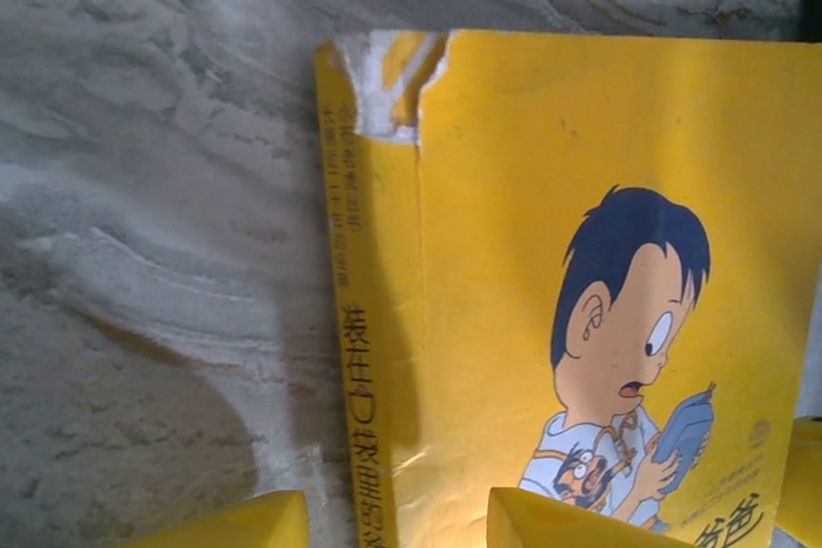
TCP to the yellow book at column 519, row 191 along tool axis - 0.021 m.
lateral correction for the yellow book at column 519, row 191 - Right.
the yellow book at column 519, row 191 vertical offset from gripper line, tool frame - Up by 0.051 m.
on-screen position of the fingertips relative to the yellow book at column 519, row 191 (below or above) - Below.
